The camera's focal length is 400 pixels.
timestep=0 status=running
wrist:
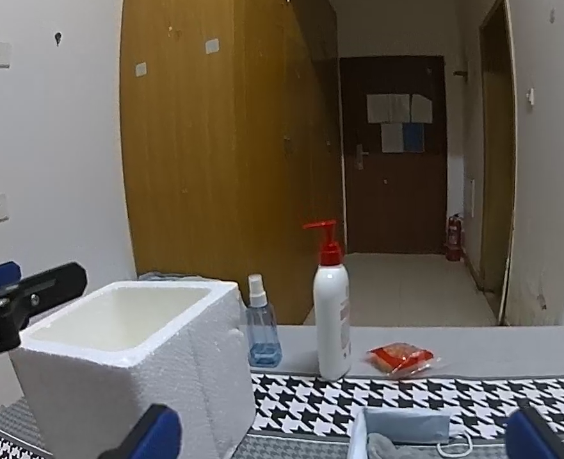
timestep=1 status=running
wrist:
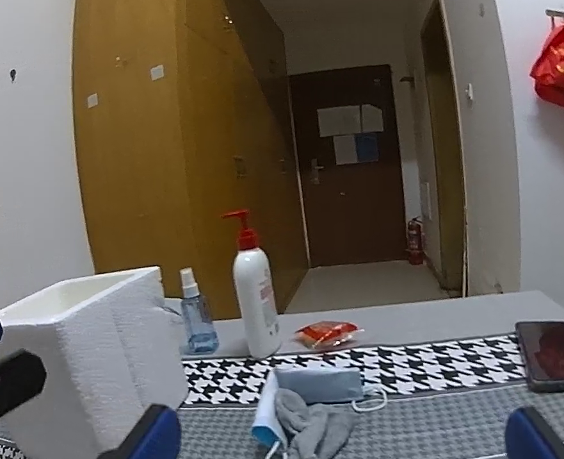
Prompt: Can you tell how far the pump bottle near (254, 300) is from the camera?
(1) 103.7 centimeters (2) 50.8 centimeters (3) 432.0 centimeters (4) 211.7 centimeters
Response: (2) 50.8 centimeters

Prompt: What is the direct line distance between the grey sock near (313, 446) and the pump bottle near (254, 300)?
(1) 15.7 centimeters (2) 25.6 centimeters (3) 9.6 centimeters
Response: (2) 25.6 centimeters

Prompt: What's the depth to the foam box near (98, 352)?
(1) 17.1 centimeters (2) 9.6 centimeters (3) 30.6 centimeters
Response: (3) 30.6 centimeters

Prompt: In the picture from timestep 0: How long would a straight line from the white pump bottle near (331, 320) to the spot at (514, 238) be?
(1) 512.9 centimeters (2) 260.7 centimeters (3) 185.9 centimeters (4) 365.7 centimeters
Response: (3) 185.9 centimeters

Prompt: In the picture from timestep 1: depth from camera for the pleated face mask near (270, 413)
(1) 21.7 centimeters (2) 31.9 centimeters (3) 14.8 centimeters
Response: (2) 31.9 centimeters

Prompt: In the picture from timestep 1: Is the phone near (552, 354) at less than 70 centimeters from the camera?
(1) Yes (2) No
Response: (1) Yes

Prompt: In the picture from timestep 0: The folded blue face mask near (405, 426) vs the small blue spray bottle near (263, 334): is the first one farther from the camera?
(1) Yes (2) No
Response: (2) No

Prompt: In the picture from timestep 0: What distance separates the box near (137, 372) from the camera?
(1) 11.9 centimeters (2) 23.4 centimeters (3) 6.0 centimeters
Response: (2) 23.4 centimeters

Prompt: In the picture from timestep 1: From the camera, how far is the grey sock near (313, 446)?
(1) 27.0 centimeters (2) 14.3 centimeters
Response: (1) 27.0 centimeters

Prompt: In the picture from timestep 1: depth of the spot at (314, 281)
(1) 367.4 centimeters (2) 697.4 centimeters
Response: (1) 367.4 centimeters

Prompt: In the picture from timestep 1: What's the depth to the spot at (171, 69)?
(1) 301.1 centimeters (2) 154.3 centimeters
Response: (2) 154.3 centimeters

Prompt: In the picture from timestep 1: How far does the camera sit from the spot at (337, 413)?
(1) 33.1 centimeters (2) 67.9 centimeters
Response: (1) 33.1 centimeters

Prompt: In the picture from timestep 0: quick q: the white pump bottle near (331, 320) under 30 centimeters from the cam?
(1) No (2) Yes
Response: (1) No

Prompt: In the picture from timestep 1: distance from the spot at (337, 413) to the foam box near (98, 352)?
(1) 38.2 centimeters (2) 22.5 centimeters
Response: (2) 22.5 centimeters

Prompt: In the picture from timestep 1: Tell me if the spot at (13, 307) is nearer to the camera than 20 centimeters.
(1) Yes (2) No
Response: (2) No

